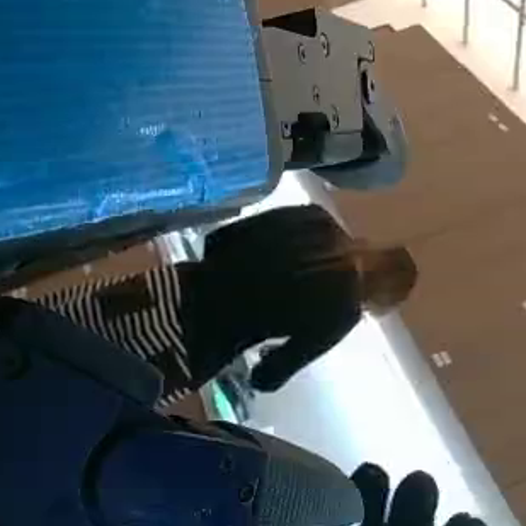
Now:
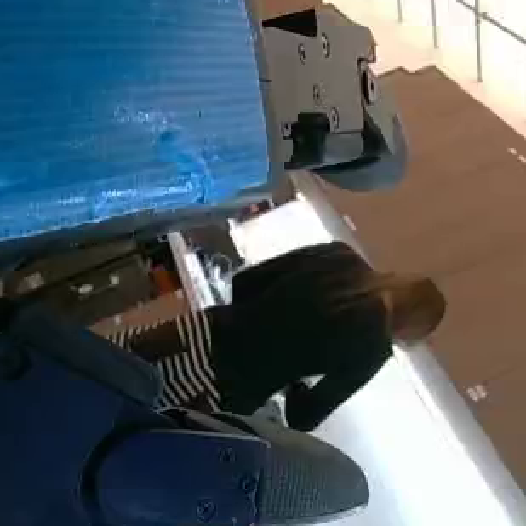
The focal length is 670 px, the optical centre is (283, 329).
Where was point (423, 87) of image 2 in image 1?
[407, 47]
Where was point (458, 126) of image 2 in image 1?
[441, 90]
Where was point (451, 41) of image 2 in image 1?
[440, 1]
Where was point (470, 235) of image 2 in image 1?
[446, 202]
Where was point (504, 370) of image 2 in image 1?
[470, 338]
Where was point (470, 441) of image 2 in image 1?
[433, 406]
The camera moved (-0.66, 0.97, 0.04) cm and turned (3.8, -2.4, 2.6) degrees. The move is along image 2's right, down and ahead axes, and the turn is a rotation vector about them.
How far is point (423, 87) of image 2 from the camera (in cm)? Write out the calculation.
Match in image 1: (407, 47)
Lens distortion: small
With the camera's turn undone = (407, 47) rotated by (-3.8, 2.4, -2.6) degrees = (421, 90)
Shift in y = 90 - 87 = 3 px, too small to triangulate
Estimated depth ≈ 341.4 cm
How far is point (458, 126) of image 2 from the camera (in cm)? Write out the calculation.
Match in image 1: (441, 90)
Lens distortion: small
With the camera's turn undone = (441, 90) rotated by (-3.8, 2.4, -2.6) degrees = (457, 129)
Shift in y = 129 - 126 = 3 px, too small to triangulate
Estimated depth ≈ 313.6 cm
